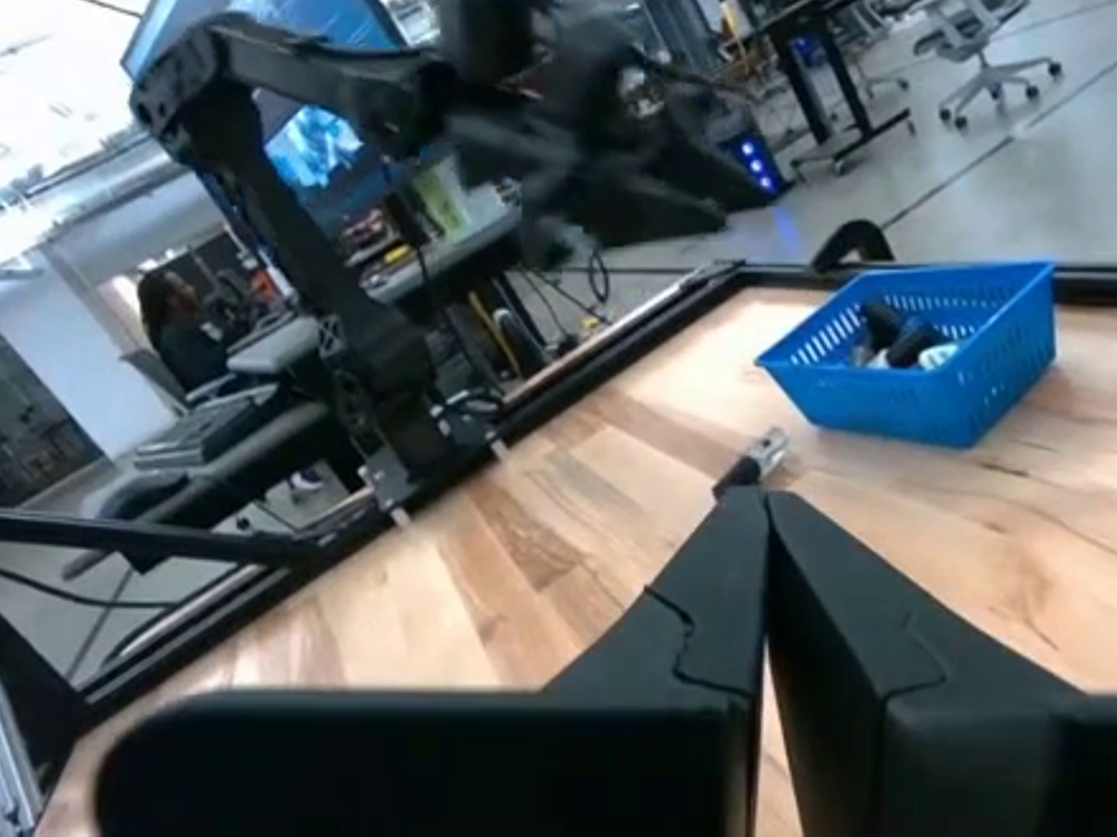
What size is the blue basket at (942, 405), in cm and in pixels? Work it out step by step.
Physical size ≈ 16.7 cm
Edges: (762, 367), (1054, 351)
Apparent size = √((1054 − 762)² + (367 − 351)²) = 292 px
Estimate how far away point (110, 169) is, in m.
4.168
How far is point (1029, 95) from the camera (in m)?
3.894
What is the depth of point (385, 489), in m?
0.758
